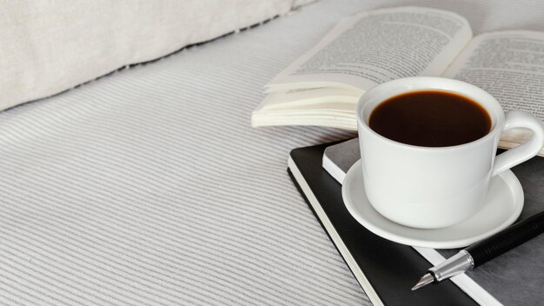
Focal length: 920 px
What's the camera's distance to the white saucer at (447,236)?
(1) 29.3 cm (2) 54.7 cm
(2)
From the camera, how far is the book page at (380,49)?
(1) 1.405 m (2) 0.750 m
(2)
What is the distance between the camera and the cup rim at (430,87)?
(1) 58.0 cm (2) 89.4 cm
(1)
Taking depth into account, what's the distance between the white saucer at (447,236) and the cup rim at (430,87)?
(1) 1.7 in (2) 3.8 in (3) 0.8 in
(2)
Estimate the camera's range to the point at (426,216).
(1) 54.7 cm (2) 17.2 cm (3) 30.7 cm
(1)
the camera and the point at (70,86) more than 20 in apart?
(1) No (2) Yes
(2)
